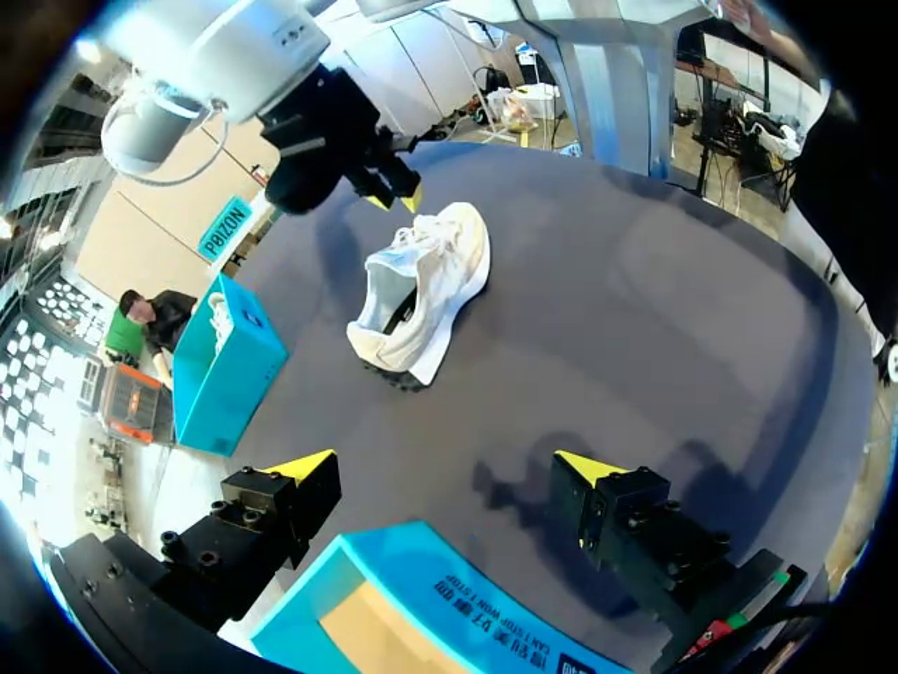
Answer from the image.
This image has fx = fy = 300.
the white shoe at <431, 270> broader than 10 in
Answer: no
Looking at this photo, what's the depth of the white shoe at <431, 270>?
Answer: Roughly 33.4 cm from the viewpoint.
